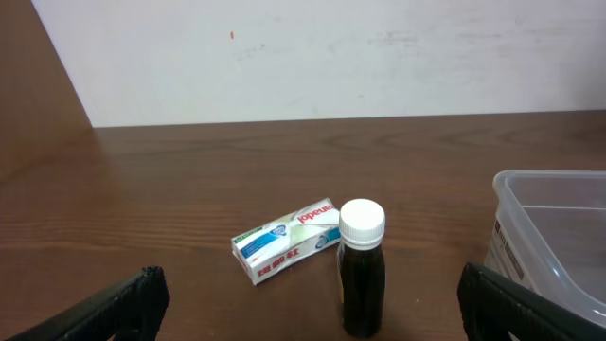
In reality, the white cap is 0.03 m wide.
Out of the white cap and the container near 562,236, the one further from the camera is the container.
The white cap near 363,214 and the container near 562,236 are 0.20 m apart.
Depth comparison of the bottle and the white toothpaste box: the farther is the white toothpaste box.
